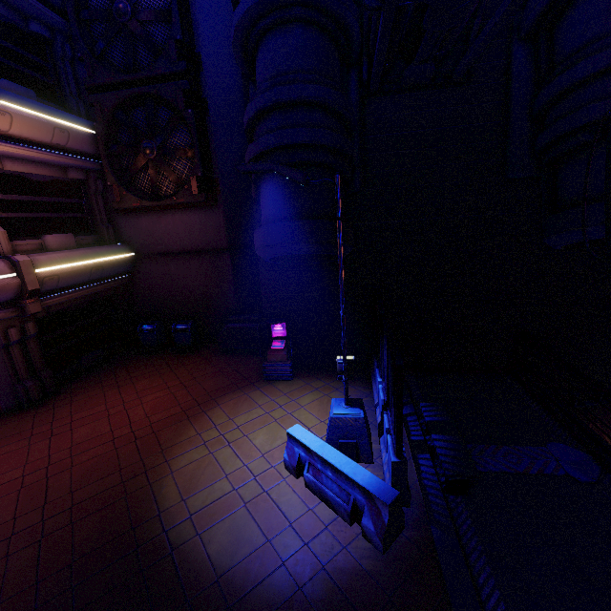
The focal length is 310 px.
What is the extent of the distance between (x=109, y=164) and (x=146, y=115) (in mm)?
2398

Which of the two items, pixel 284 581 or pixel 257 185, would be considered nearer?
pixel 284 581

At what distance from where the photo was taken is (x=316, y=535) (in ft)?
16.8

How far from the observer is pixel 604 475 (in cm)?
591

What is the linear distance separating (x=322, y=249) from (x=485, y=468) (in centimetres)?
577

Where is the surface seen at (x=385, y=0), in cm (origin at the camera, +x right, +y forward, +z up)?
(130, 500, 499)

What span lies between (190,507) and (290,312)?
6.21 meters

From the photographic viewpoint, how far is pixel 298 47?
7.08 m

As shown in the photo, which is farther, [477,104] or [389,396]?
[477,104]

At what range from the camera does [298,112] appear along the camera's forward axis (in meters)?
6.98

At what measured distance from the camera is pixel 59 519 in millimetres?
5742

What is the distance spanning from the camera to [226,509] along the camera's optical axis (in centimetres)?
570

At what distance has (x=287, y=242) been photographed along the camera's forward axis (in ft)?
23.0

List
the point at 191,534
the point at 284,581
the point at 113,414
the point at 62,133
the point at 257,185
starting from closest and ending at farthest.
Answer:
the point at 284,581, the point at 191,534, the point at 257,185, the point at 113,414, the point at 62,133

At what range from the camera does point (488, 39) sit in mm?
6375

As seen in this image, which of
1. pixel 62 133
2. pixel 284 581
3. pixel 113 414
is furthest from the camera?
pixel 62 133

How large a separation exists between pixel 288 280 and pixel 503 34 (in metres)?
8.96

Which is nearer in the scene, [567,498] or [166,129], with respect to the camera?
[567,498]

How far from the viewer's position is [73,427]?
851cm

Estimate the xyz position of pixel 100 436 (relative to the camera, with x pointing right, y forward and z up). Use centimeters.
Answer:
(-537, 802, -344)

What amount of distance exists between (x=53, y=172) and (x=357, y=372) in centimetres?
1306

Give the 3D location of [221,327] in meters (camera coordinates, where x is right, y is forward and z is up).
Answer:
(-3.56, 12.87, -0.94)

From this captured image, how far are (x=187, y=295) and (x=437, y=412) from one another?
11.2 m
